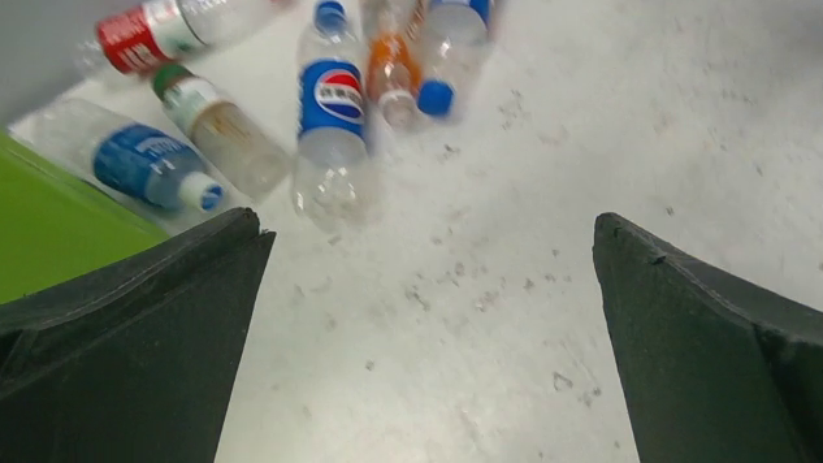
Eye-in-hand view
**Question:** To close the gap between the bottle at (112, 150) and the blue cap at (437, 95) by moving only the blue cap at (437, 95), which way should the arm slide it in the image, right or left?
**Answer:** Left

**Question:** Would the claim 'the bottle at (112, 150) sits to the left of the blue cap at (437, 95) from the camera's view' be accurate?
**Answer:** Yes

